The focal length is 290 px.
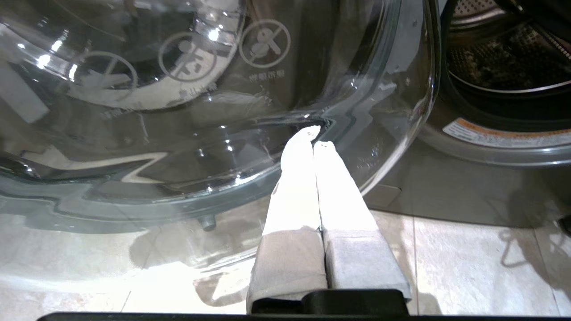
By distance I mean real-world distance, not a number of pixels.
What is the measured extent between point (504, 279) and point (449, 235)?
163 mm

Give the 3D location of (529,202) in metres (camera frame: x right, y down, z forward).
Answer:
(0.601, 0.093, 0.693)

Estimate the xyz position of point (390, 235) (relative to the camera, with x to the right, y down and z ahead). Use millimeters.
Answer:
(301, 200, 808)

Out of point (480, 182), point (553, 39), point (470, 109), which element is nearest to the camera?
point (470, 109)

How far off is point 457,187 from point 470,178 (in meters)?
0.044

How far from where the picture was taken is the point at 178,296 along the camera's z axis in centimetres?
71.7

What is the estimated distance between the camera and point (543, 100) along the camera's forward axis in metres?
0.557

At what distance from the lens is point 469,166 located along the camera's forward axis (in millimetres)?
604

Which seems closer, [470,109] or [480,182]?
[470,109]

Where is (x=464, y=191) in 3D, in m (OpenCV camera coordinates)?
(0.437, 0.066, 0.689)

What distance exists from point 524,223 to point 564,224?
0.474ft

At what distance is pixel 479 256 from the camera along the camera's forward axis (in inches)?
30.78

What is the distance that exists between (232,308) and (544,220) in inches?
33.57

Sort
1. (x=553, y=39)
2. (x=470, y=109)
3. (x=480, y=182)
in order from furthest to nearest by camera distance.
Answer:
(x=553, y=39) → (x=480, y=182) → (x=470, y=109)

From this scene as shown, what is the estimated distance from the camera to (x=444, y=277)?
0.749 m

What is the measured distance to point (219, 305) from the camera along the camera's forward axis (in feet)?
2.319

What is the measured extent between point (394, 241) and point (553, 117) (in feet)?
1.472

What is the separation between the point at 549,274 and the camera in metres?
0.760

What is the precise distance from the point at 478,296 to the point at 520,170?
34.8 centimetres

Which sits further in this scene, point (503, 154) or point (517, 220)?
point (517, 220)

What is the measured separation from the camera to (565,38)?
0.710 m

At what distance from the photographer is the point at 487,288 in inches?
28.99

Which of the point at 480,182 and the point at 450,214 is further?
the point at 450,214
